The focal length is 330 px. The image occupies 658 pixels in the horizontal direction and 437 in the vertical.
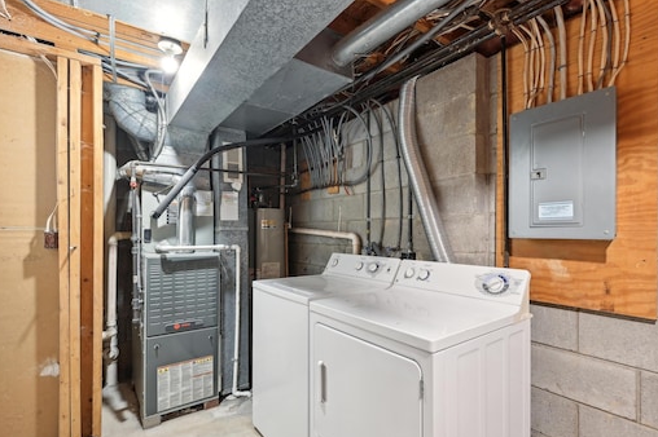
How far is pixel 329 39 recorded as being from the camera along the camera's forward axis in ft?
6.28

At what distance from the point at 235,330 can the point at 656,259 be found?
106 inches

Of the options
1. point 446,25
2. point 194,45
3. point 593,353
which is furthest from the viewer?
point 194,45

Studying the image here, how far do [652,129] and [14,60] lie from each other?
325cm

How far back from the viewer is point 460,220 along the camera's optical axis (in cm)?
190

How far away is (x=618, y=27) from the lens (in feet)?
4.29

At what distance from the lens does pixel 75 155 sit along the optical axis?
2.16 metres

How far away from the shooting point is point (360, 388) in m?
1.30

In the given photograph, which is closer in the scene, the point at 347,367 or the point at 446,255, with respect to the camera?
the point at 347,367

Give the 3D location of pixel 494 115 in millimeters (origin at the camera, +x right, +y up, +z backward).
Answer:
(939, 577, -1812)

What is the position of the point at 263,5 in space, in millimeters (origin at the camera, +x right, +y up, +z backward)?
(-236, 795, -1296)

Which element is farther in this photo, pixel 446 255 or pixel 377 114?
pixel 377 114

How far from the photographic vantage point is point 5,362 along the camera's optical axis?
2.01m

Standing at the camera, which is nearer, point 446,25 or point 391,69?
point 446,25

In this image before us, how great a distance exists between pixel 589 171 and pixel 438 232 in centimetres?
78

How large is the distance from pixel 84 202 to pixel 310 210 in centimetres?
175

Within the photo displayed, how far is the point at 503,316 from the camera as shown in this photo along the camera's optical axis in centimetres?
127

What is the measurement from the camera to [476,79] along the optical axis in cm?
179

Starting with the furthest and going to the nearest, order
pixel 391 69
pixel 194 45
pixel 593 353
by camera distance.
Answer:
pixel 391 69 > pixel 194 45 > pixel 593 353

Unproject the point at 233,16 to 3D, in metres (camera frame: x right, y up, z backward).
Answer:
(-0.37, 0.81, -1.40)

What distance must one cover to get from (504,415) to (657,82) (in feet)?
4.81

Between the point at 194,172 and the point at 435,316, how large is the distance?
6.73ft

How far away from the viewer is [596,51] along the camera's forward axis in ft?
4.58
